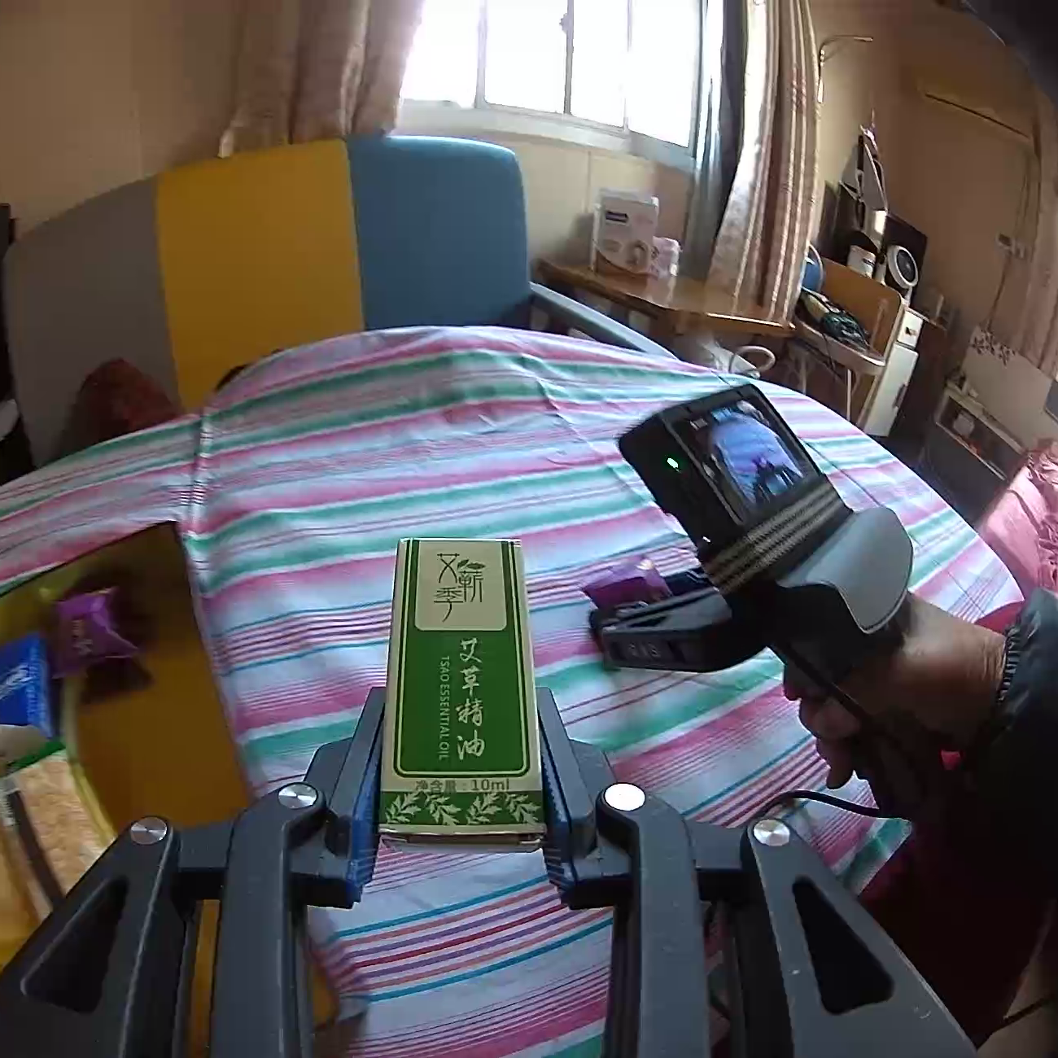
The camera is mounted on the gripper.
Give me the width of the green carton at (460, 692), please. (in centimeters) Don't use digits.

Three centimetres.

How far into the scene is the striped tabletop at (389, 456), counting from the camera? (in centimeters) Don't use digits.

Forty-two centimetres.

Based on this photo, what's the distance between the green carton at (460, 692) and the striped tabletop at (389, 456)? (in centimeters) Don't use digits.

Thirty-five centimetres.

